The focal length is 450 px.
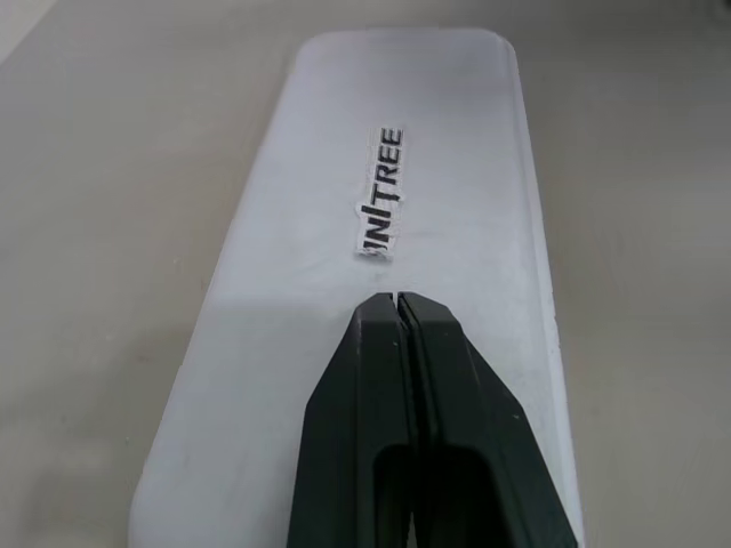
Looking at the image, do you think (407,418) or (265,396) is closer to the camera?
(407,418)

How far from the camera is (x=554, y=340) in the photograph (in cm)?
9.4

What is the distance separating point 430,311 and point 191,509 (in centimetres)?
5.7

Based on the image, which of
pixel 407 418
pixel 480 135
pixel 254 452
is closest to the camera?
pixel 407 418

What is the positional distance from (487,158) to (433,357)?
0.238 feet

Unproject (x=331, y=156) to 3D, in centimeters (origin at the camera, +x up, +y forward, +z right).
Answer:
(3.3, 12.6, -0.9)

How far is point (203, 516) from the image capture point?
0.081 metres

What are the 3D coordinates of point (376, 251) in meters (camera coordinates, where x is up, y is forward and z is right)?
(0.006, 0.109, 0.003)

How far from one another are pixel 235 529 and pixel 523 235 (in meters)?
0.086

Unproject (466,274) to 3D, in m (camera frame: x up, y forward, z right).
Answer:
(0.000, 0.102, 0.023)

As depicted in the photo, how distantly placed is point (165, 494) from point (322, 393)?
44 millimetres

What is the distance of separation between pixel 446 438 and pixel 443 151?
0.086m

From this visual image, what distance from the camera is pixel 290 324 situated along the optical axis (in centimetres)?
10.0

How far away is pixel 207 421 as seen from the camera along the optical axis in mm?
91

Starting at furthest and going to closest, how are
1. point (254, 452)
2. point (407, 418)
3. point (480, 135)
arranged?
point (480, 135), point (254, 452), point (407, 418)

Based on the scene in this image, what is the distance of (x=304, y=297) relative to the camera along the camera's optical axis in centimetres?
10.3

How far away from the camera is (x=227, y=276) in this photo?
4.37 inches

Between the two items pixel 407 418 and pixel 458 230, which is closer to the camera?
pixel 407 418

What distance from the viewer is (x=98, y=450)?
124 mm

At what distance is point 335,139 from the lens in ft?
0.425

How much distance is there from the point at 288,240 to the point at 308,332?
2.6 cm

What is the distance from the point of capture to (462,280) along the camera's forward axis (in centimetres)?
10.1
